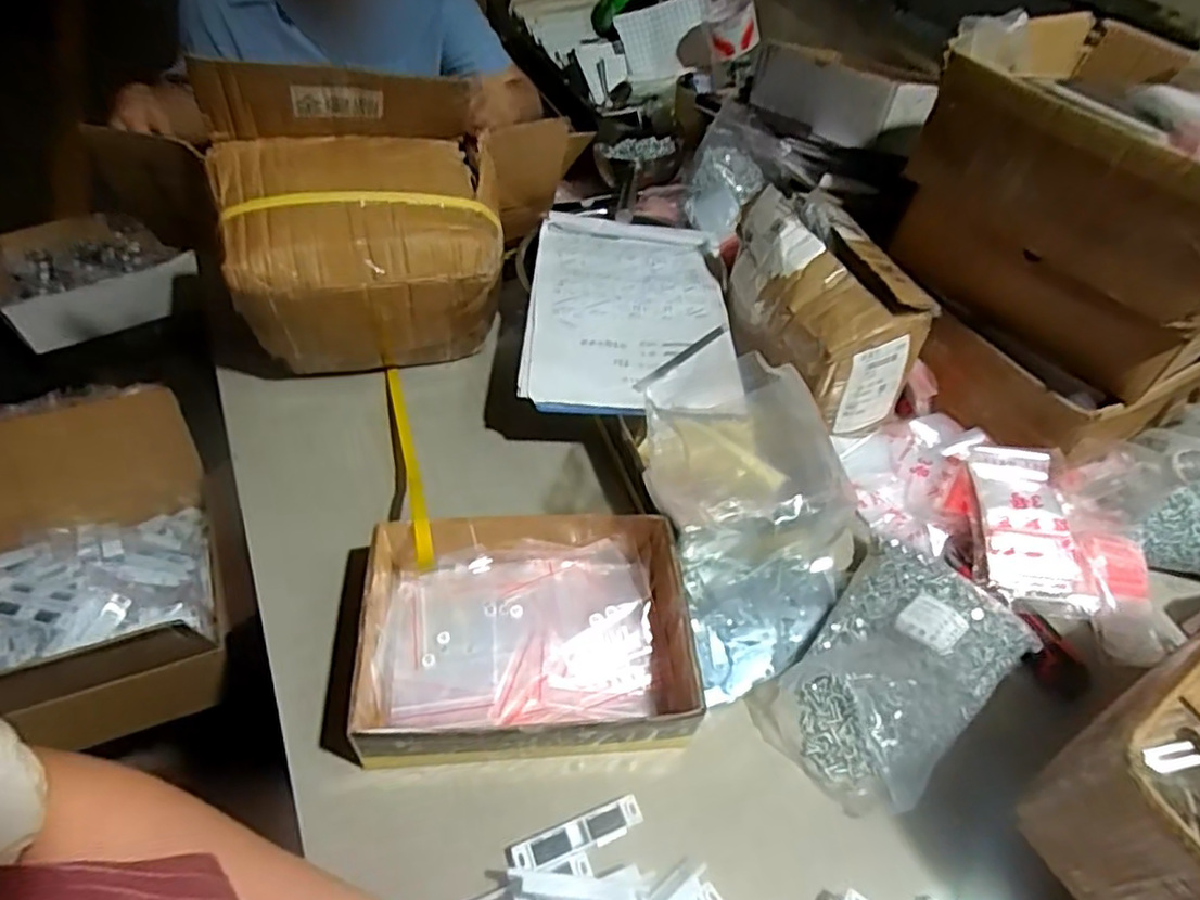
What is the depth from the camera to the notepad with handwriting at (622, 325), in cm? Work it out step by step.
Opposite edges: (525, 320), (729, 318)
Physical size across the line of sight ≈ 22.3 cm
Apparent size = sqrt((729 - 525)^2 + (320 - 318)^2) = 204 px
Focal length ≈ 700 px
Depth = focal length * physical size / apparent size = 700 * 22.3 / 204 = 76.5 cm
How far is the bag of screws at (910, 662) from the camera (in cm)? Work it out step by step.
Opposite edges: (972, 582), (807, 776)
Physical size across the line of sight ≈ 21.0 cm
Apparent size = sqrt((972 - 807)^2 + (776 - 582)^2) = 255 px
Depth = focal length * physical size / apparent size = 700 * 21.0 / 255 = 57.6 cm
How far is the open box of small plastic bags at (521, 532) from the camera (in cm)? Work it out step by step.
Opposite edges: (356, 642), (693, 642)
Physical size across the line of sight ≈ 27.0 cm
Apparent size = 693 - 356 = 337 px
Depth = focal length * physical size / apparent size = 700 * 27.0 / 337 = 56.1 cm
